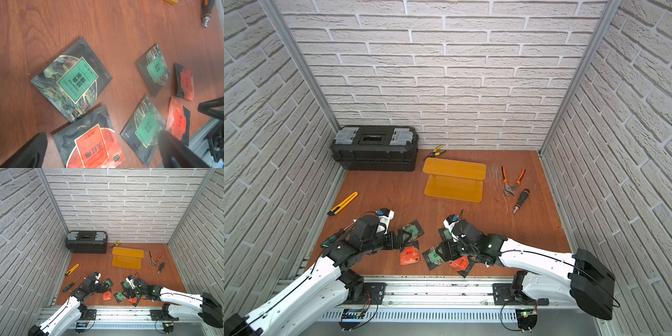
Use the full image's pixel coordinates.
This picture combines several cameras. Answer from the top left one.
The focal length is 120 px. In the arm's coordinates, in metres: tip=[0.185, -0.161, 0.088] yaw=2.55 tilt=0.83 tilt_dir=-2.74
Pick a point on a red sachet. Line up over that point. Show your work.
Red sachet: pixel (92, 145)
Going straight down, the gripper lands at: (72, 117)
Offset right in the image ≈ 0.030 m
Offset up in the image ≈ -0.038 m
Image right, in the arm's axes = (cos(yaw), sin(yaw)) = (cos(2.55), sin(2.55)) = (-0.830, 0.558)
Image up, in the arm's axes = (-sin(yaw), cos(yaw)) = (-0.558, -0.830)
Move = offset right · image right + offset up · image up = 0.030 · (-0.830, 0.558) + (-0.038) · (-0.558, -0.830) = (-0.004, 0.048) m
New position = tip + move = (0.185, -0.161) + (-0.004, 0.048) = (0.181, -0.113) m
Length of the move = √((-0.004)² + 0.048²) = 0.048 m
Lined up before the move (within 0.02 m)? 0.048 ≥ 0.02, so no
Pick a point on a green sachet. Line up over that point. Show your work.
Green sachet: pixel (77, 79)
Going straight down, the gripper lands at: (72, 117)
Offset right in the image ≈ 0.003 m
Offset up in the image ≈ 0.049 m
Image right, in the arm's axes = (cos(yaw), sin(yaw)) = (cos(2.55), sin(2.55)) = (-0.830, 0.558)
Image up, in the arm's axes = (-sin(yaw), cos(yaw)) = (-0.558, -0.830)
Move = offset right · image right + offset up · image up = 0.003 · (-0.830, 0.558) + 0.049 · (-0.558, -0.830) = (-0.030, -0.039) m
New position = tip + move = (0.185, -0.161) + (-0.030, -0.039) = (0.155, -0.200) m
Length of the move = √((-0.030)² + (-0.039)²) = 0.049 m
Lined up before the move (within 0.02 m)? 0.049 ≥ 0.02, so no
